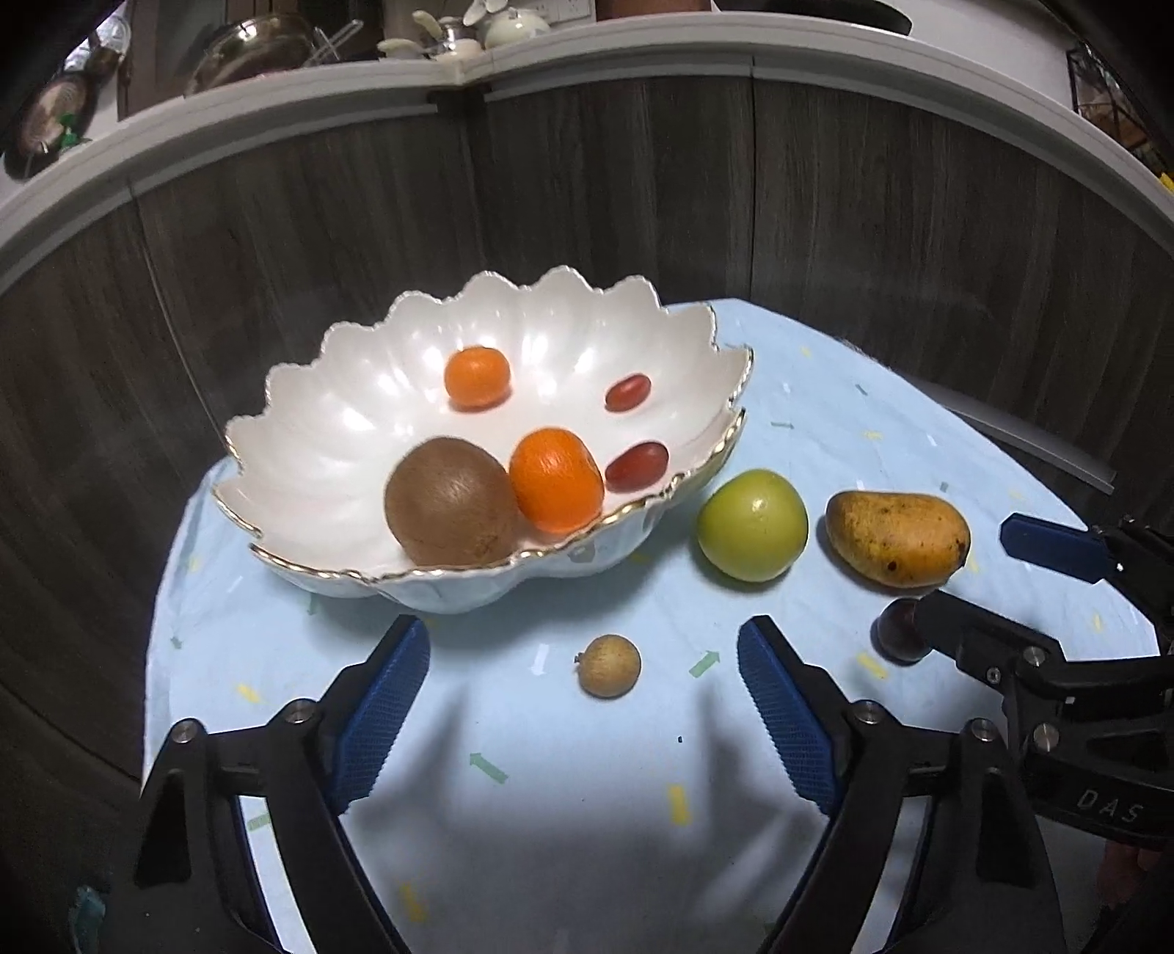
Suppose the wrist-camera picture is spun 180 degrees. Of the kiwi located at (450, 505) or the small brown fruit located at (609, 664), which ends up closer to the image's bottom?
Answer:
the kiwi
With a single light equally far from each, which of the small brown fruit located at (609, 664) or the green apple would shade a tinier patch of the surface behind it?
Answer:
the small brown fruit
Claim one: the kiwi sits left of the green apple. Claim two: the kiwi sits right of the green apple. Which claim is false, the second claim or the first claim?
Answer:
the second claim
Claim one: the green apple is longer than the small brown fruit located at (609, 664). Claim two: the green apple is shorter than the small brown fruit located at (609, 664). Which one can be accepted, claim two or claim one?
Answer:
claim one
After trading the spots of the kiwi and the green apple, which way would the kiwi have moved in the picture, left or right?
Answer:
right
